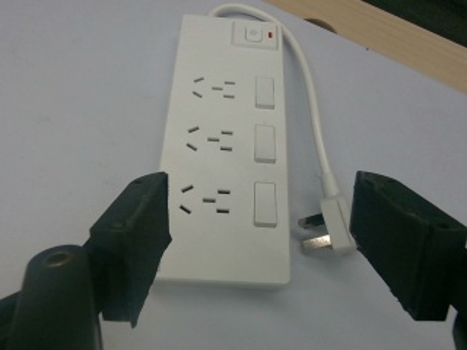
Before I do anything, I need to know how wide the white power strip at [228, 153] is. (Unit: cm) 8.3
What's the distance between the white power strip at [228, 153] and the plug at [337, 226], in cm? 8.3
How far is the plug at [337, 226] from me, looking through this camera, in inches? 7.5
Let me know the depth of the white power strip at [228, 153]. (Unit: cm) 21.3
